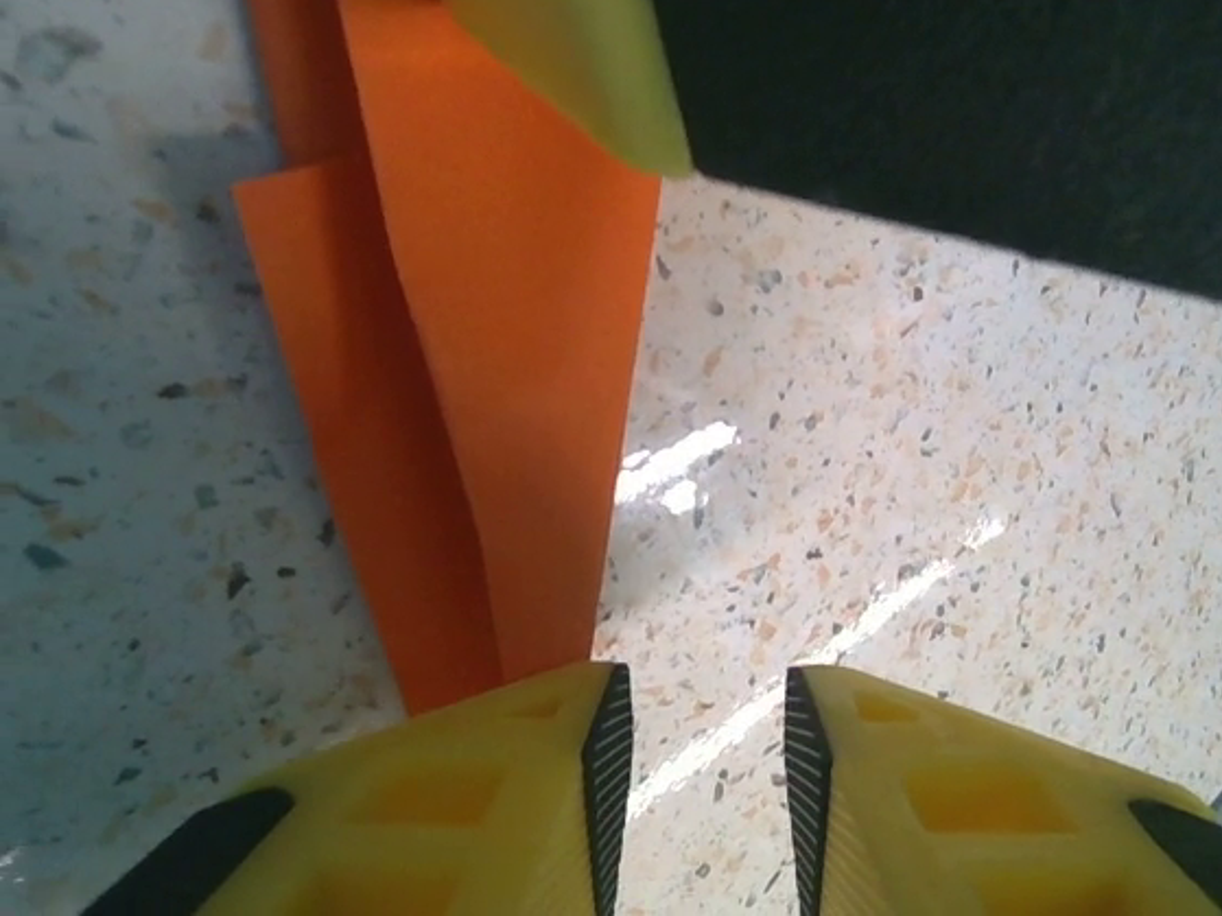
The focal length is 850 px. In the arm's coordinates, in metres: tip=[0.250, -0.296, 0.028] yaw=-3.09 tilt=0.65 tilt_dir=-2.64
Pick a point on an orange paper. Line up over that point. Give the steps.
Orange paper: pixel (451, 254)
Going straight down, the gripper lands at: (626, 633)
Error right in the picture ~ -0.021 m
Error up in the picture ~ 0.048 m
Picture right, in the arm's axes = (cos(yaw), sin(yaw)) = (cos(-3.09), sin(-3.09)) = (-0.999, -0.052)
Picture up, in the arm's axes = (-sin(yaw), cos(yaw)) = (0.052, -0.999)
Move = error right * picture right + error up * picture up = -0.021 * (-0.999, -0.052) + 0.048 * (0.052, -0.999) = (0.023, -0.047) m
Target = tip + move = (0.250, -0.296) + (0.023, -0.047) = (0.273, -0.343) m
Length of the move = sqrt(0.023**2 + (-0.047)**2) = 0.052 m
Already lined up (within 0.02 m)? 0.052 >= 0.02, so no
